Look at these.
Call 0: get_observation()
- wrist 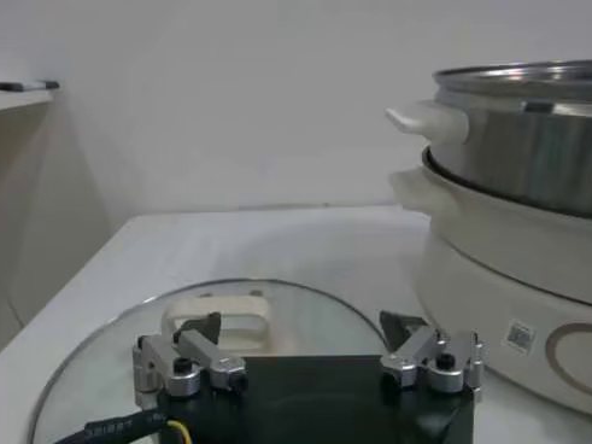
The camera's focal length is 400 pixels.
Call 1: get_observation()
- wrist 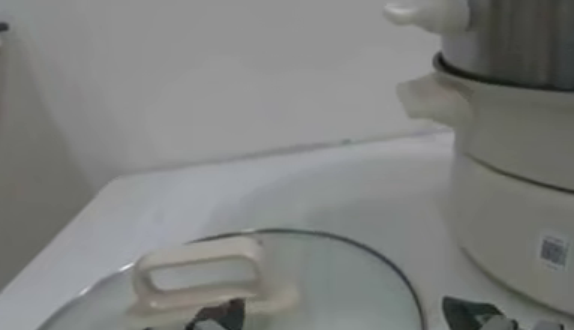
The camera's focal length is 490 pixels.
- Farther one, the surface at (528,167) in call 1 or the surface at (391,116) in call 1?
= surface at (391,116) in call 1
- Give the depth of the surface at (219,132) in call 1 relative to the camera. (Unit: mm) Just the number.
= 683
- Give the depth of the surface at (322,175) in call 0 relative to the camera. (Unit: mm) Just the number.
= 649
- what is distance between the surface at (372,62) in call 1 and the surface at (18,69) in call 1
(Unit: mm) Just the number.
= 461
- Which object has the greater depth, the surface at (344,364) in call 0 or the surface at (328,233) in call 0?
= surface at (328,233) in call 0
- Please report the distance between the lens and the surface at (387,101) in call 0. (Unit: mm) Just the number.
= 604
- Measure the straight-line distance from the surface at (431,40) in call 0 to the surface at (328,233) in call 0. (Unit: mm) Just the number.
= 311
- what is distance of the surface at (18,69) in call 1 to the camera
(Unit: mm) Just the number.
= 669
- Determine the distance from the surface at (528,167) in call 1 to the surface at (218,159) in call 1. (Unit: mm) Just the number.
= 480
